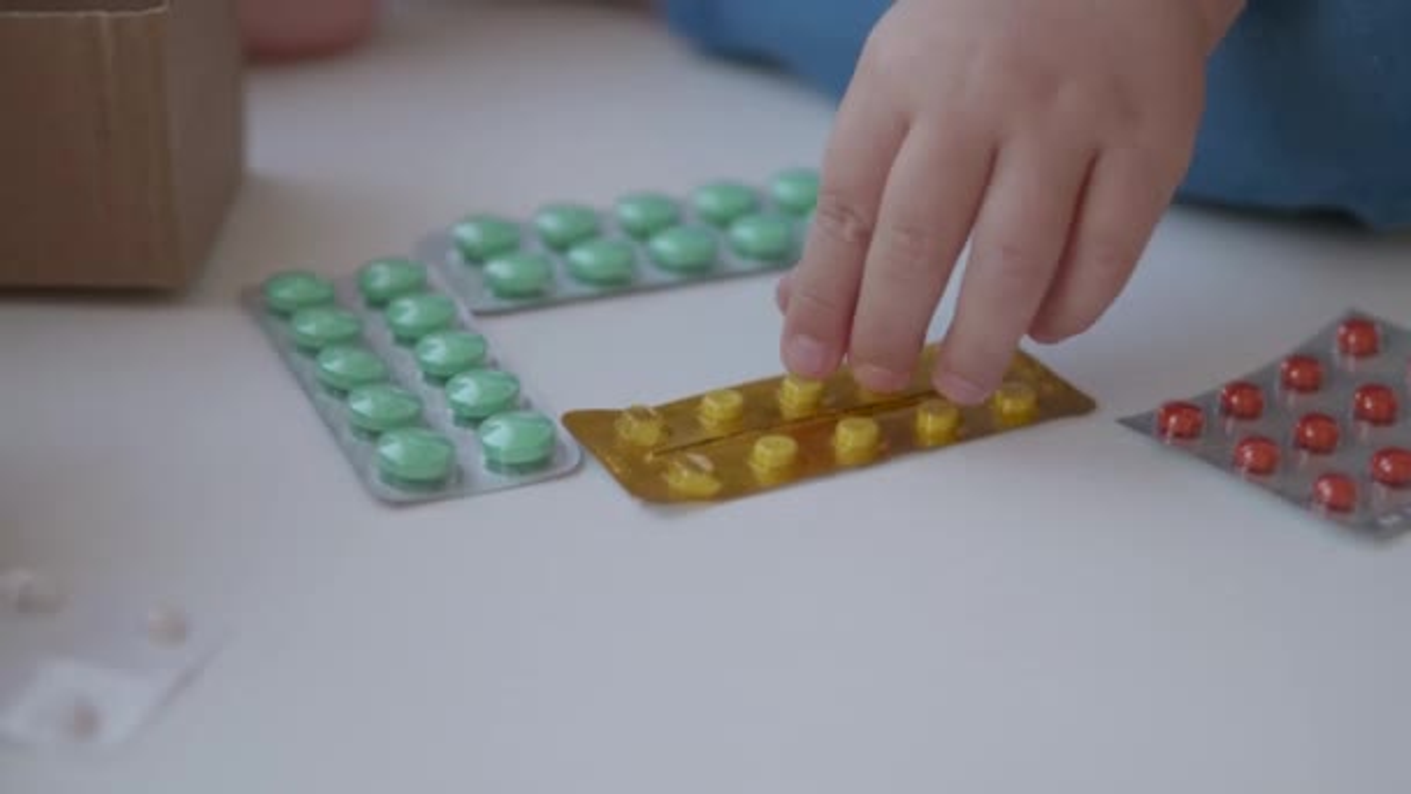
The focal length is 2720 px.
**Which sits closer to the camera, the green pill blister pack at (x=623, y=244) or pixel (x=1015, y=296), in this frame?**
pixel (x=1015, y=296)

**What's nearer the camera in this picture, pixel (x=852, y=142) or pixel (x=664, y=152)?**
pixel (x=852, y=142)

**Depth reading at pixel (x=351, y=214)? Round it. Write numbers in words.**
fifty-nine centimetres

